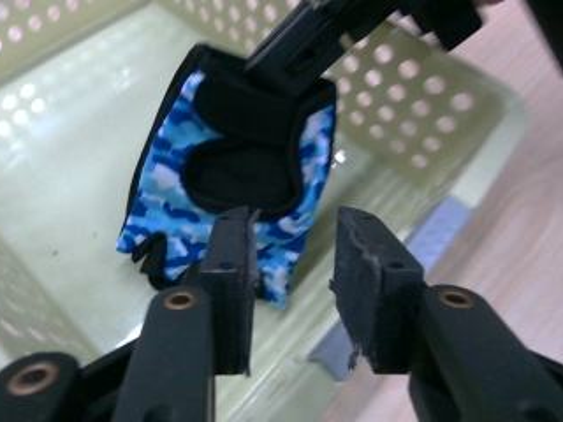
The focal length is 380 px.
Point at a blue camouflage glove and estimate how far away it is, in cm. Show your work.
Location: (236, 153)
Edges: (141, 155), (315, 204)
Size in the image = √((315 - 141)² + (204 - 155)²) = 181 px
Physical size ≈ 8.6 cm
Depth = focal length · physical size / size in the image = 380 · 8.6 / 181 = 18.1 cm
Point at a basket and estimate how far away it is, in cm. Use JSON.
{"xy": [29, 80], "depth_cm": 27.1}
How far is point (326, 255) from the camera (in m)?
0.218
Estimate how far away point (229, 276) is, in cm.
7.6
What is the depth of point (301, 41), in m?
0.154
